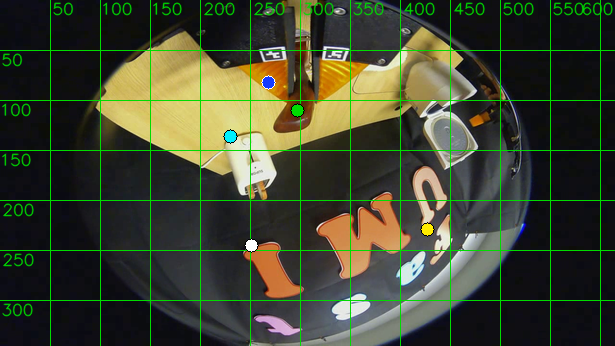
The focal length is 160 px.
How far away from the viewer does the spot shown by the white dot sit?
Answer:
Roughly 489 millimetres
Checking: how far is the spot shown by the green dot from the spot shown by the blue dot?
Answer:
Roughly 36 millimetres
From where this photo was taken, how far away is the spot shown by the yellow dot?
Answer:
Roughly 551 millimetres
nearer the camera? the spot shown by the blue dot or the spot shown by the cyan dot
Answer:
The spot shown by the blue dot
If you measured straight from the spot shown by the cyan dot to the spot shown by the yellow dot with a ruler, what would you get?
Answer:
Roughly 977 millimetres
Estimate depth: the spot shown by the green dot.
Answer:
Roughly 103 millimetres
